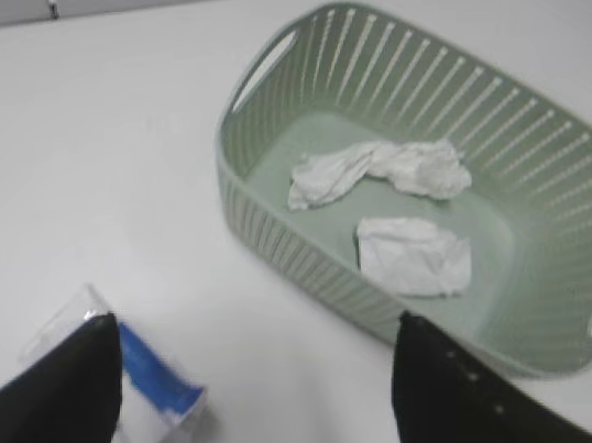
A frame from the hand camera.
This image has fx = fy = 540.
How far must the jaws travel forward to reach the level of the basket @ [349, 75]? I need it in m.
0.240 m
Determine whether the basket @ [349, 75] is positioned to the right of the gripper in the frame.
Yes
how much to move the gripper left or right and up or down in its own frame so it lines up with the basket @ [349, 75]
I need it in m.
Right by 0.058 m, up by 0.036 m
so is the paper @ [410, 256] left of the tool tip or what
No
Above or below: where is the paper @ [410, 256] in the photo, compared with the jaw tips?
Above
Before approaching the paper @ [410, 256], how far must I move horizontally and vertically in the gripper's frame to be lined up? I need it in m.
Right by 0.098 m, down by 0.072 m
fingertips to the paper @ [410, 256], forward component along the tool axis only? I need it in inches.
8.2 in
